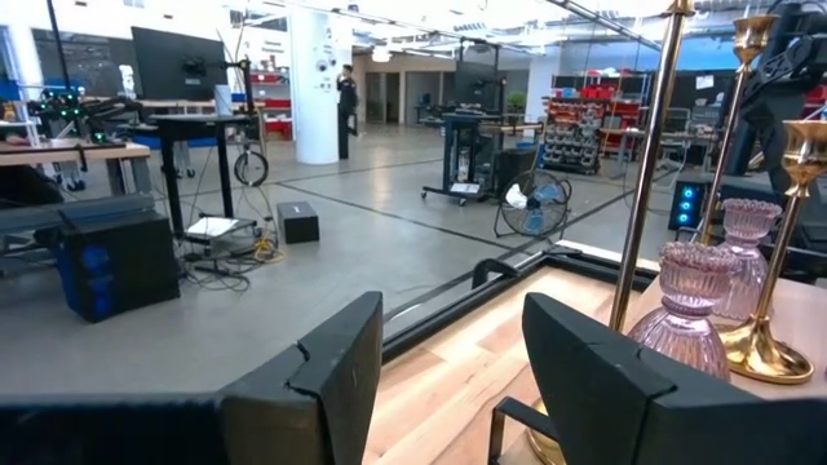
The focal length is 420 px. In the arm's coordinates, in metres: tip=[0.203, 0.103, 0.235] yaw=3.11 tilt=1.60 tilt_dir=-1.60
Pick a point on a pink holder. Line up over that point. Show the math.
Pink holder: pixel (695, 310)
Going straight down, the gripper lands: below the image
Error right in the image: about 0.136 m
Error up in the image: about 0.098 m
Image right, in the arm's axes = (cos(yaw), sin(yaw)) = (cos(3.11), sin(3.11)) = (-1.000, 0.032)
Image up, in the arm's axes = (-sin(yaw), cos(yaw)) = (-0.032, -1.000)
Move = error right * image right + error up * image up = 0.136 * (-1.000, 0.032) + 0.098 * (-0.032, -1.000) = (-0.139, -0.094) m
New position = tip + move = (0.203, 0.103) + (-0.139, -0.094) = (0.064, 0.009) m
Distance to move = sqrt((-0.139)^2 + (-0.094)^2) = 0.168 m
Already lined up (within 0.02 m)? 0.168 >= 0.02, so no
